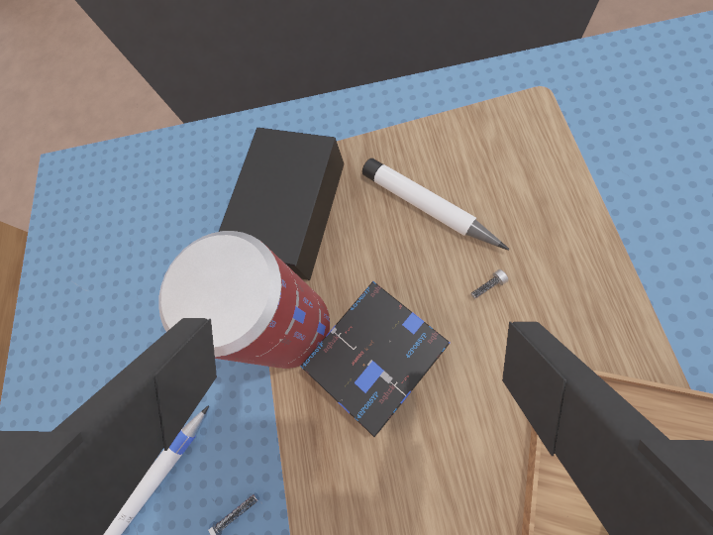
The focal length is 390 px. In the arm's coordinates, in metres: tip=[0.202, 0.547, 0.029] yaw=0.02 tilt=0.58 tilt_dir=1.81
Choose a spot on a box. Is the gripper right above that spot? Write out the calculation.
Box: at (374, 357)
Going straight down, the gripper lands at: (386, 367)
Gap right in the picture ≈ -0.008 m
Gap up in the picture ≈ 0.007 m
Picture right, in the arm's axes = (cos(yaw), sin(yaw)) = (cos(0.02), sin(0.02)) = (1.000, 0.020)
Picture up, in the arm's axes = (-sin(yaw), cos(yaw)) = (-0.020, 1.000)
Move = gap right × picture right + gap up × picture up = -0.008 × (1.000, 0.020) + 0.007 × (-0.020, 1.000) = (-0.008, 0.007) m
New position = tip + move = (0.202, 0.547) + (-0.008, 0.007) = (0.194, 0.554) m
Length of the move = √((-0.008)² + 0.007²) = 0.011 m
Lined up (within 0.02 m)? 0.011 < 0.02, so yes
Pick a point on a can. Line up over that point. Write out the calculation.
Can: at (245, 300)
Going straight down, the gripper lands at: (386, 367)
Gap right in the picture ≈ -0.062 m
Gap up in the picture ≈ 0.027 m
Picture right, in the arm's axes = (cos(yaw), sin(yaw)) = (cos(0.02), sin(0.02)) = (1.000, 0.020)
Picture up, in the arm's axes = (-sin(yaw), cos(yaw)) = (-0.020, 1.000)
Move = gap right × picture right + gap up × picture up = -0.062 × (1.000, 0.020) + 0.027 × (-0.020, 1.000) = (-0.063, 0.026) m
New position = tip + move = (0.202, 0.547) + (-0.063, 0.026) = (0.139, 0.573) m
Length of the move = √((-0.063)² + 0.026²) = 0.068 m
Lined up before moving (within 0.02 m)? 0.068 ≥ 0.02, so no
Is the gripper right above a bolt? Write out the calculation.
Bolt: at (491, 283)
Going straight down, the gripper lands at: (386, 367)
Gap right in the picture ≈ 0.077 m
Gap up in the picture ≈ 0.061 m
Picture right, in the arm's axes = (cos(yaw), sin(yaw)) = (cos(0.02), sin(0.02)) = (1.000, 0.020)
Picture up, in the arm's axes = (-sin(yaw), cos(yaw)) = (-0.020, 1.000)
Move = gap right × picture right + gap up × picture up = 0.077 × (1.000, 0.020) + 0.061 × (-0.020, 1.000) = (0.076, 0.063) m
New position = tip + move = (0.202, 0.547) + (0.076, 0.063) = (0.278, 0.610) m
Length of the move = √(0.076² + 0.063²) = 0.099 m
Lined up (within 0.02 m)? 0.099 ≥ 0.02, so no
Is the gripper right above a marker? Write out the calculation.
Marker: at (429, 202)
Going straight down, the gripper lands at: (386, 367)
Gap right in the picture ≈ 0.035 m
Gap up in the picture ≈ 0.127 m
Picture right, in the arm's axes = (cos(yaw), sin(yaw)) = (cos(0.02), sin(0.02)) = (1.000, 0.020)
Picture up, in the arm's axes = (-sin(yaw), cos(yaw)) = (-0.020, 1.000)
Move = gap right × picture right + gap up × picture up = 0.035 × (1.000, 0.020) + 0.127 × (-0.020, 1.000) = (0.032, 0.128) m
New position = tip + move = (0.202, 0.547) + (0.032, 0.128) = (0.234, 0.675) m
Length of the move = √(0.032² + 0.128²) = 0.132 m
Lined up (within 0.02 m)? 0.132 ≥ 0.02, so no
